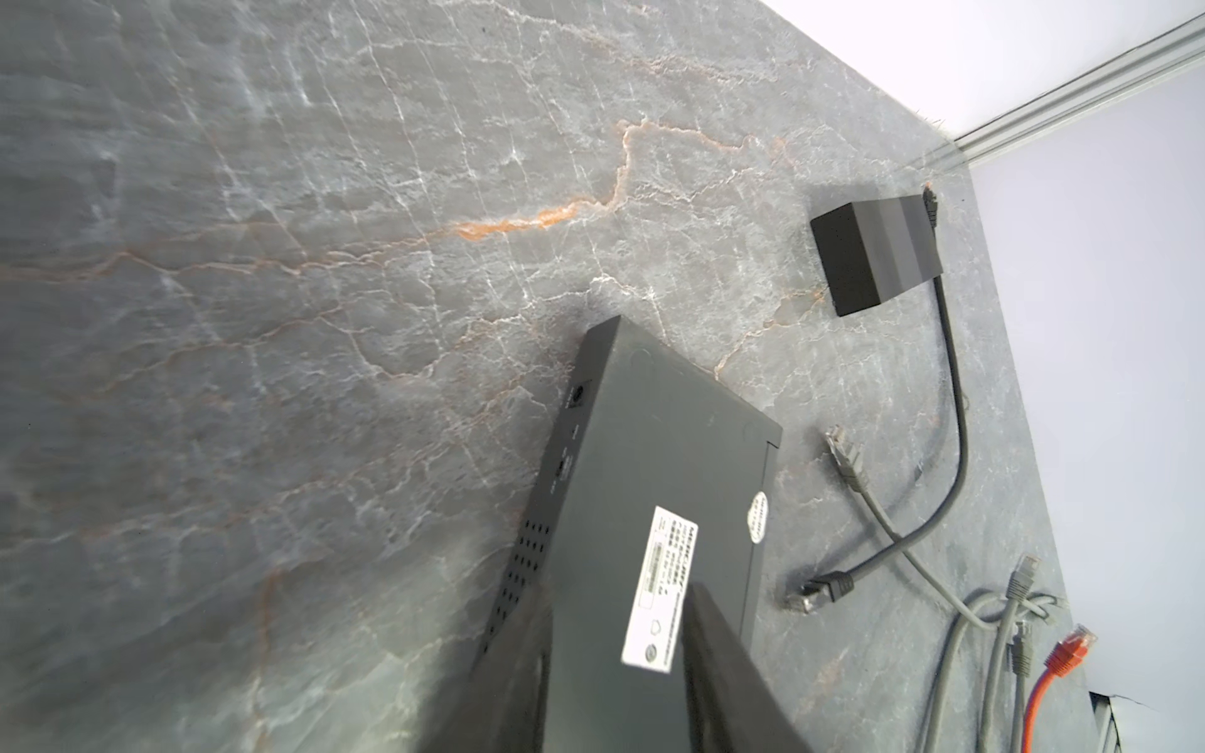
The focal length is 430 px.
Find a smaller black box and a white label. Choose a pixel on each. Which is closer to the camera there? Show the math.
Smaller black box: pixel (876, 241), depth: about 28.6 cm
White label: pixel (654, 620), depth: about 14.2 cm
Compare the depths: 14.2 < 28.6
Closer: white label
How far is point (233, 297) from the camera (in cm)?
11.2
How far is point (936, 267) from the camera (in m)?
0.349
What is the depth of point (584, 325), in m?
0.174
